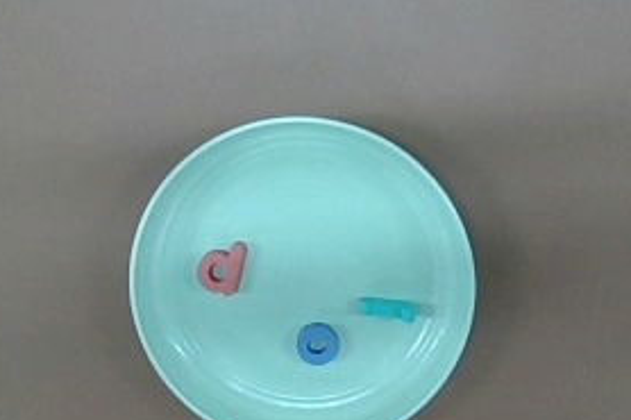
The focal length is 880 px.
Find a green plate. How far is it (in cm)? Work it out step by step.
Pixel: (339, 216)
Endpoints: (130, 284), (473, 284)
Size in pixels = 473 − 130 = 343 px
Actual size ≈ 19.6 cm
Depth = focal length × actual size / size in pixels = 880 × 19.6 / 343 = 50.3 cm
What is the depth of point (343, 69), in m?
0.51
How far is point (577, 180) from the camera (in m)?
0.51
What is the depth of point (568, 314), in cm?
51.8
